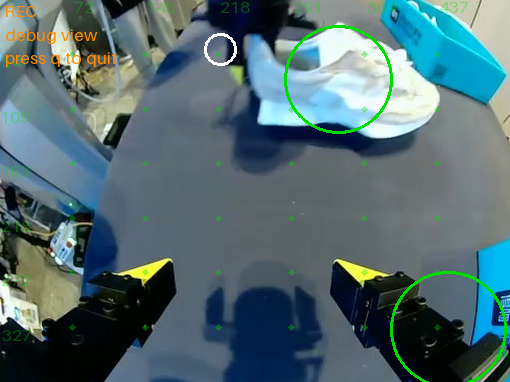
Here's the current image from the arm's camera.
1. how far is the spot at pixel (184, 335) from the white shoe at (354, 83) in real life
about 38.2 cm
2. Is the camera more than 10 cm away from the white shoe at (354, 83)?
yes
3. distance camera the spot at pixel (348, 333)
about 20.9 cm
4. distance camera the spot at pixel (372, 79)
about 23.0 cm
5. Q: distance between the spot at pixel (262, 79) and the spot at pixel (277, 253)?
about 21.1 cm
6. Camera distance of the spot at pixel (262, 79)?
about 24.1 cm
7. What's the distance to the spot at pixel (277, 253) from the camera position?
about 25.7 cm
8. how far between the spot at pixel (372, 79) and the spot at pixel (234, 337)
about 36.6 cm
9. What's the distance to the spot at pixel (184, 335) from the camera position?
about 22.1 cm
